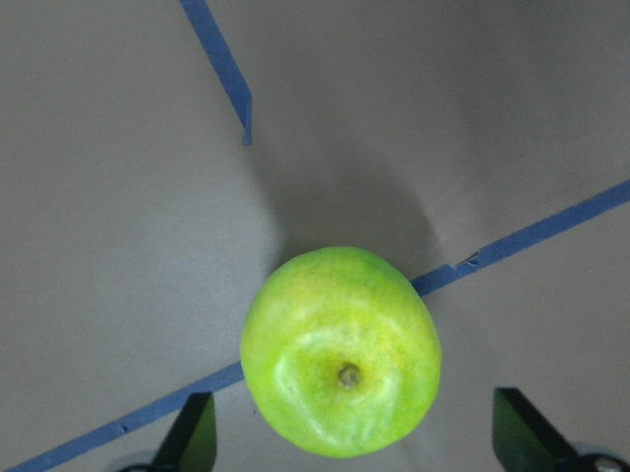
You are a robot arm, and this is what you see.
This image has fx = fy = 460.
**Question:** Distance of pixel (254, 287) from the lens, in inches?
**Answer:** 8.9

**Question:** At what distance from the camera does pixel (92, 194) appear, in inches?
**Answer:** 8.5

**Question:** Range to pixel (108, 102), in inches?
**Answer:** 8.1

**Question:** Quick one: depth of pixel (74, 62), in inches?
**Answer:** 8.0

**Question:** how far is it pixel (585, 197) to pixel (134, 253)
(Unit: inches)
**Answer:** 8.5

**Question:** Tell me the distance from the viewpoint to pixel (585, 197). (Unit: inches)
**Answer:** 8.4

